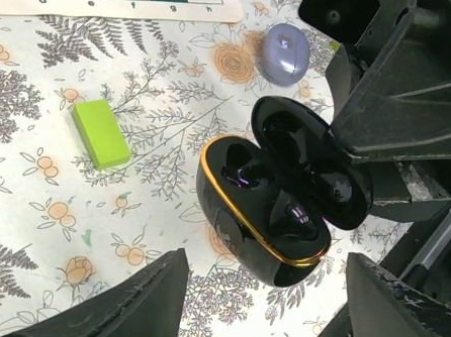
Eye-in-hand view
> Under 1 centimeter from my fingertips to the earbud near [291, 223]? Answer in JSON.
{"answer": false}
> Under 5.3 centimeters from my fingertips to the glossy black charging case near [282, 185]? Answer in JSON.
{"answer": true}
